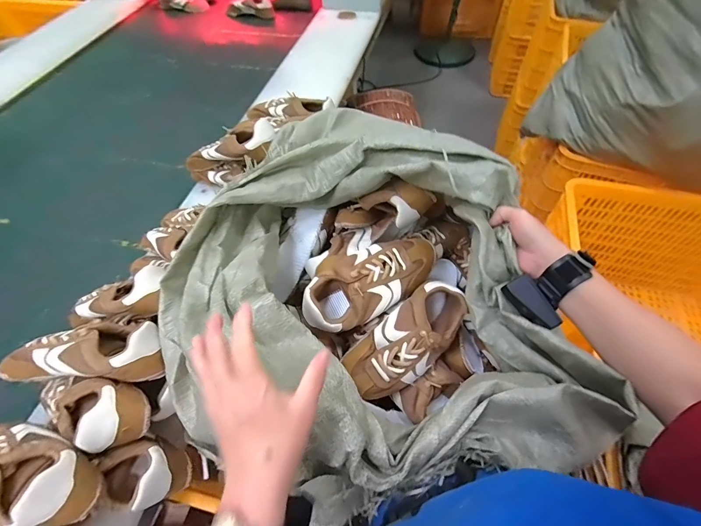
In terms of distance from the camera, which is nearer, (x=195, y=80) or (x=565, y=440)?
(x=565, y=440)

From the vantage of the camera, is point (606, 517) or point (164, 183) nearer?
point (606, 517)

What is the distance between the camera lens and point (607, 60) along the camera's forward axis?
78.9 centimetres

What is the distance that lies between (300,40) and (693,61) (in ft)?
3.62

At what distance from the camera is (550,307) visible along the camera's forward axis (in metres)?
0.40

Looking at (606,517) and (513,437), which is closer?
(606,517)

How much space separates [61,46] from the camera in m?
1.43

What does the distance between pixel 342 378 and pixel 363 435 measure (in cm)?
5.8

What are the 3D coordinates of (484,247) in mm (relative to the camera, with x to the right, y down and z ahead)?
(171, -20, 440)

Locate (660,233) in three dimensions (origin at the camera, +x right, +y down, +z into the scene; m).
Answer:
(0.851, -0.080, 0.942)

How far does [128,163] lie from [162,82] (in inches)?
16.89

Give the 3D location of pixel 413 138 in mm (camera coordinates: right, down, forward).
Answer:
(93, -184, 508)

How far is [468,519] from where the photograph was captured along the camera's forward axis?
0.21 m

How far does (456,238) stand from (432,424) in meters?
0.39

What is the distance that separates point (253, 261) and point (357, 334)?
0.634ft

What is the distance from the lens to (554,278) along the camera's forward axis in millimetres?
404

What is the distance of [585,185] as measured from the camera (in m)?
0.85

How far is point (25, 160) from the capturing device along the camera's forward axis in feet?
3.31

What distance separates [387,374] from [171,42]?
5.233ft

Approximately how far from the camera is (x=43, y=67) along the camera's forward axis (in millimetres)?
1391

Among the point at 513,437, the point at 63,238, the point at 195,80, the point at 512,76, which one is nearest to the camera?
the point at 513,437

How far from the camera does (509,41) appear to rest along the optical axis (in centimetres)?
213.2

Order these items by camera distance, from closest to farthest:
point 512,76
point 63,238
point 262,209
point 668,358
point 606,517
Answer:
1. point 606,517
2. point 668,358
3. point 262,209
4. point 63,238
5. point 512,76
